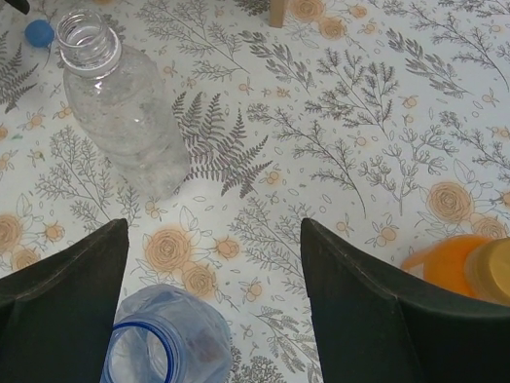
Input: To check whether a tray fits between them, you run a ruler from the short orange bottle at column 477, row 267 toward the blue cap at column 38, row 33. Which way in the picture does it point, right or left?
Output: left
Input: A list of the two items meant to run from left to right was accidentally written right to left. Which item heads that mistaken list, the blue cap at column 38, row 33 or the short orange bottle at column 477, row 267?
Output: the short orange bottle
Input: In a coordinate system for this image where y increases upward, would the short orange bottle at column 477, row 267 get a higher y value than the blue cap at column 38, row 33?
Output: no
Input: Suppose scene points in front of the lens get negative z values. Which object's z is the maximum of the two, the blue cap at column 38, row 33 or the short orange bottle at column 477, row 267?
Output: the short orange bottle
